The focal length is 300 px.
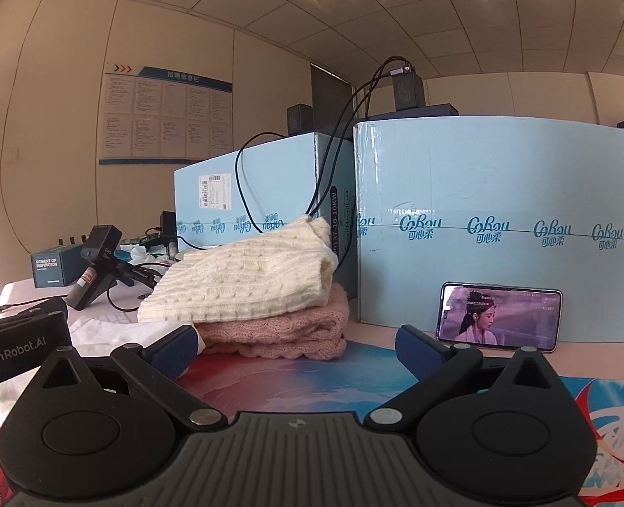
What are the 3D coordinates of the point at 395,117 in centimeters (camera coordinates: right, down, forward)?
(12.8, -20.4, 42.0)

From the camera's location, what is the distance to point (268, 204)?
0.53 metres

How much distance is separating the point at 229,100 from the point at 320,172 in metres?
2.49

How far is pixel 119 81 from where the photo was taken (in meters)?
1.64

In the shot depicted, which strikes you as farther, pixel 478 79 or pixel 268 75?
pixel 478 79

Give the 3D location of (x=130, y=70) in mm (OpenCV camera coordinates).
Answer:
(-1326, -1376, 1690)

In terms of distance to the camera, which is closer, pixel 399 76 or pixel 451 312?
pixel 451 312

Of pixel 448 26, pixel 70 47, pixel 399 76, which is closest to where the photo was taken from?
pixel 399 76

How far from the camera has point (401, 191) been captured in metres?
0.38

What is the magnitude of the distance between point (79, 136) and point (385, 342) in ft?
7.12

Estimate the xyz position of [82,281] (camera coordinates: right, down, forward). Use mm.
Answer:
(-446, 55, 477)

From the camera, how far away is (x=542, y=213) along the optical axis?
294 millimetres

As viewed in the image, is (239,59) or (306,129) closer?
(306,129)

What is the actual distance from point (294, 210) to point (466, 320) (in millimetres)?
304

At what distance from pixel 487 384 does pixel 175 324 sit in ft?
1.05

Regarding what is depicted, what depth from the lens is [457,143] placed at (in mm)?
335

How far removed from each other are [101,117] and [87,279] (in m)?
1.80

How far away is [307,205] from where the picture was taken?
0.47 metres

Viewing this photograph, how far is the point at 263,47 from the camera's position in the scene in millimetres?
2676

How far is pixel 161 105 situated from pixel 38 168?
1063mm

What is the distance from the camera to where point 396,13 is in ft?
6.95

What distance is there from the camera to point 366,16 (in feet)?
7.30

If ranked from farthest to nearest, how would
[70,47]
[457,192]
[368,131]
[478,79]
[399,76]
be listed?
1. [478,79]
2. [70,47]
3. [399,76]
4. [368,131]
5. [457,192]
